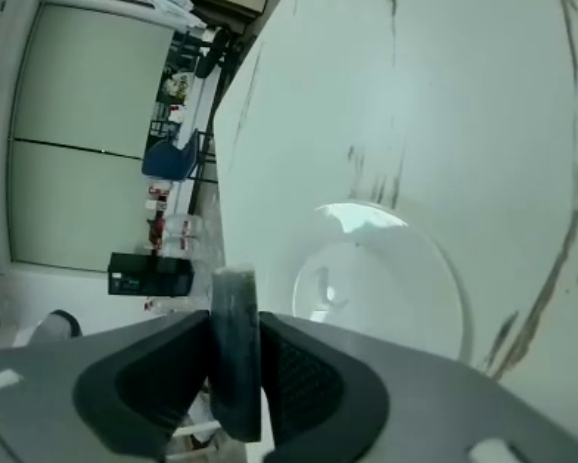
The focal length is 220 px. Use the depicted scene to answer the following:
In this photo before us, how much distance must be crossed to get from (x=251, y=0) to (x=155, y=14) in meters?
1.22

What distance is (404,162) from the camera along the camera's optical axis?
13.2 centimetres

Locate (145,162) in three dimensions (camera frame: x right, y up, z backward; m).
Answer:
(-1.375, 0.654, -1.791)

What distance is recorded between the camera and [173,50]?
2120mm

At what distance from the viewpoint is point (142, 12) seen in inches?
60.86

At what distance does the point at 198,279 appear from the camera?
266.5 cm

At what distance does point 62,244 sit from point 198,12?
3.45 metres

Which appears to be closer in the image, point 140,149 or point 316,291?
point 316,291

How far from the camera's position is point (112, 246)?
2.64 metres

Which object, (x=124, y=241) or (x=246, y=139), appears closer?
(x=246, y=139)

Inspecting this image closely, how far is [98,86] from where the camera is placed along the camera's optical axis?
1.74m

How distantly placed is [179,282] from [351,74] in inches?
121.57

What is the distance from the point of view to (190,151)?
1.83 metres

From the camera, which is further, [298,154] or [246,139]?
[246,139]

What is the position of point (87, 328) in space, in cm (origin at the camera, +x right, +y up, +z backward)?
(-323.0, -176.4, -267.4)

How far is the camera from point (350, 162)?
16.5cm

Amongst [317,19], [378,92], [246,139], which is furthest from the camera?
[246,139]

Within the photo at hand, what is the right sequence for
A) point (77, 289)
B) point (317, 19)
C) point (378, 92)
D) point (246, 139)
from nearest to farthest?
point (378, 92)
point (317, 19)
point (246, 139)
point (77, 289)

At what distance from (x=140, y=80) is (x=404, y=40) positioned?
127.44 inches

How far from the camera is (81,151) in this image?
1.94 m

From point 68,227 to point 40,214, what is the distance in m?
0.45

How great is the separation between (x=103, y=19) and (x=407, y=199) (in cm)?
363.5

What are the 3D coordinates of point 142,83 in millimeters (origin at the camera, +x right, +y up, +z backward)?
(-1801, 1894, -2055)
